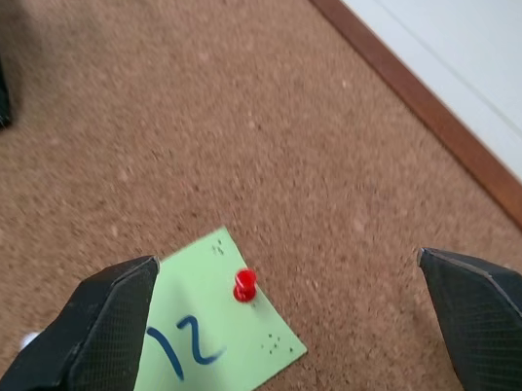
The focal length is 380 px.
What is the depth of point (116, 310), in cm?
7.3
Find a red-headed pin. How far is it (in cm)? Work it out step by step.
Position in the image: (243, 284)
Edge pixels: (244, 267), (244, 302)
Span in the image = 302 − 267 = 35 px
Real span ≈ 1.2 cm
Distance = focal length × real span / span in the image = 380 × 1.2 / 35 = 13.0 cm
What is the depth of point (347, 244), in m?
0.146
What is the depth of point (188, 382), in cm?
11.6
